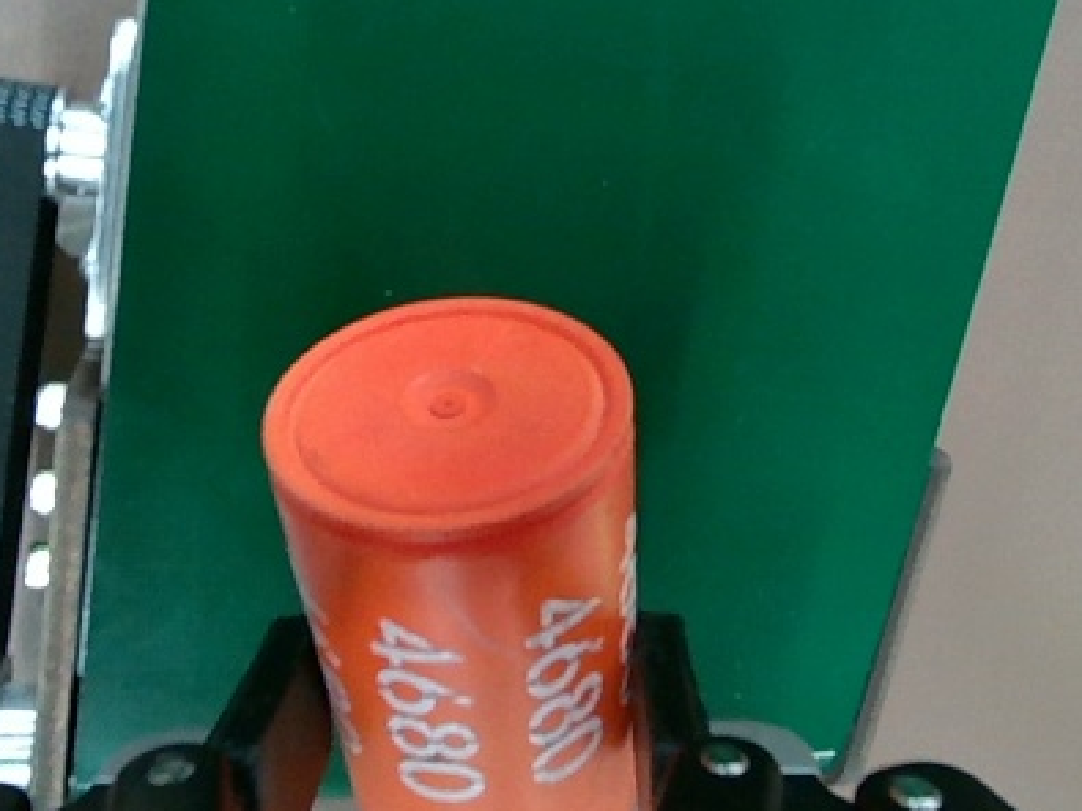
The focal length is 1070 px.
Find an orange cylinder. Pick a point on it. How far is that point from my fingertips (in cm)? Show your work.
Where the fingertips would meet: at (478, 673), depth ≈ 16.4 cm
Orange cylinder: at (447, 439), depth ≈ 12.5 cm
Ahead = object depth - fingertip depth = 12.5 - 16.4 = -3.9 cm
Right of the fingertips ≈ -0.1 cm
Down from the fingertips ≈ -4.2 cm
Total distance = sqrt(ahead^2 + right^2 + down^2) = sqrt((-3.9)^2 + (-0.1)^2 + (-4.2)^2) = 5.7 cm
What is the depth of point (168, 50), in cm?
15.0
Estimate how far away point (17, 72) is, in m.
0.21
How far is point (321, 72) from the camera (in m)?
0.16
